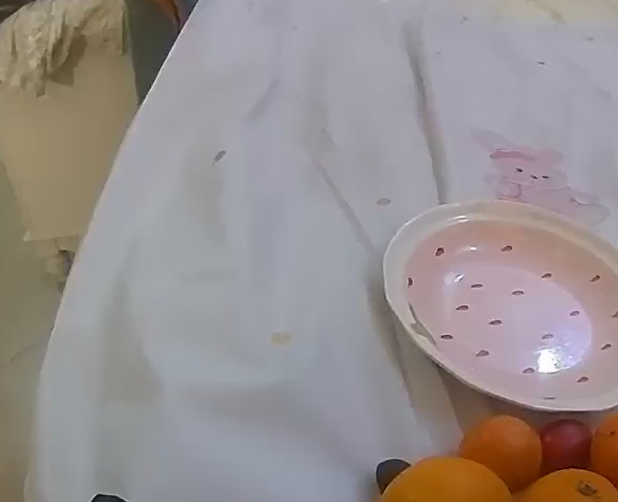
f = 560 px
Prompt: Report the depth value at the surface at (302, 51).
Response: 65 cm

Prompt: Distance from camera to the surface at (184, 481): does it exceed 10 cm? Reply YES or NO.
Response: YES

Prompt: whether the surface at (166, 117) is farther from the viewer than the surface at (554, 333)
Reply YES or NO.
Response: YES

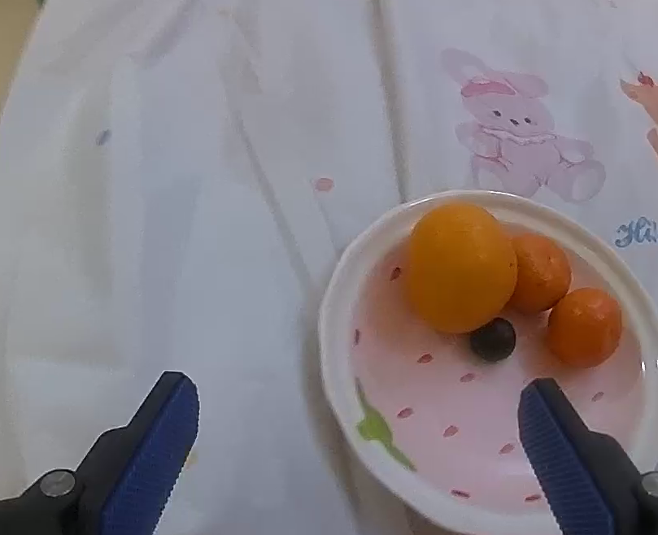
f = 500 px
Prompt: Report the depth value at the surface at (626, 25).
Response: 42 cm

Prompt: Distance from camera to the surface at (252, 110): does it exceed 46 cm? Reply YES or NO.
Response: NO

Prompt: whether the surface at (651, 51) is farther from the viewer than the surface at (603, 180)
Reply YES or NO.
Response: YES

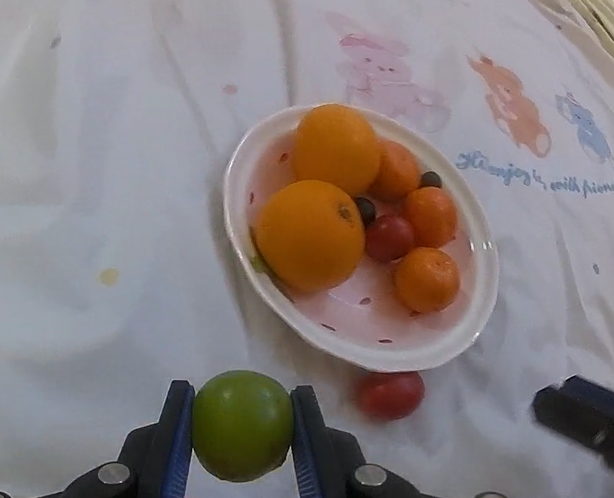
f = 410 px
Prompt: Report the depth value at the surface at (359, 256).
Response: 23 cm

Prompt: Distance from camera to the surface at (280, 220): does it exceed 9 cm? Reply YES or NO.
Response: YES

Prompt: whether the surface at (52, 39) is farther from the viewer than the surface at (380, 71)
Reply YES or NO.
Response: NO

